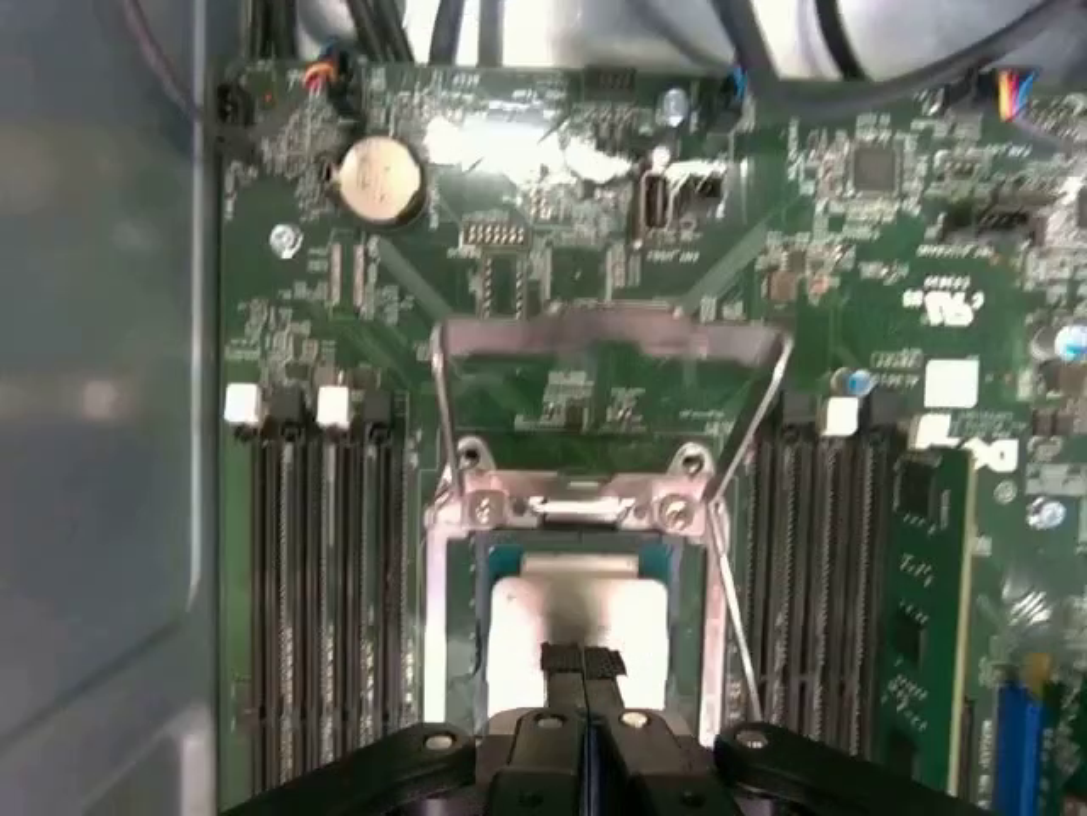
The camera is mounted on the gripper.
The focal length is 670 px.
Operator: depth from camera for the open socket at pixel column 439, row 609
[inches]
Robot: 6.7in.
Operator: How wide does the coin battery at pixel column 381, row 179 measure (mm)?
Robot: 21mm.
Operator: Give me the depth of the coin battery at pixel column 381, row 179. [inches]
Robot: 6.3in.
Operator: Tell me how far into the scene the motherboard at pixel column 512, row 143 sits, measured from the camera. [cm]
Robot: 16.7cm.
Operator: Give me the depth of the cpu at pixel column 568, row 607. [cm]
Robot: 16.4cm.
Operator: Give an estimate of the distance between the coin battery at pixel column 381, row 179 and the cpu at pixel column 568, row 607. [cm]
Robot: 11.3cm.
